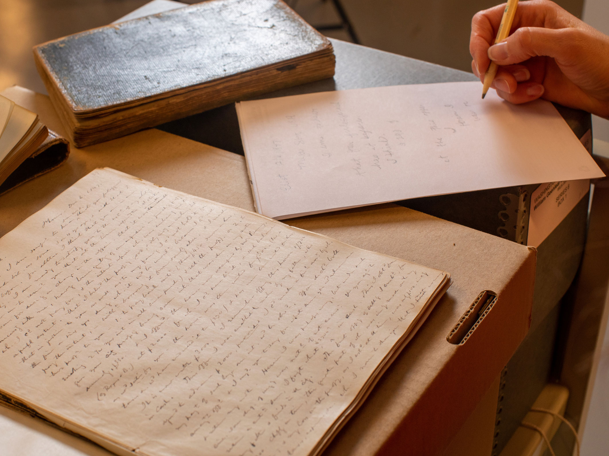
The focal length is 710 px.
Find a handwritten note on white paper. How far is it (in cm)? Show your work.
Pixel: (401, 148)
Endpoints: (245, 153), (579, 142)
Apparent size = sqrt((579 - 245)^2 + (153 - 142)^2) = 334 px
True size: about 24.1 cm
Distance from the camera = focal length * true size / apparent size = 710 * 24.1 / 334 = 51.2 cm
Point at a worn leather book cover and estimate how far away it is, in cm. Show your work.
Pixel: (178, 63)
Endpoints: (48, 89), (322, 36)
Apparent size = sqrt((322 - 48)^2 + (89 - 36)^2) = 279 px
True size: about 23.2 cm
Distance from the camera = focal length * true size / apparent size = 710 * 23.2 / 279 = 59.0 cm
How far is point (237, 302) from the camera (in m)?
0.401
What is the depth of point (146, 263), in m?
0.429
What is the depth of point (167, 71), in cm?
57.9
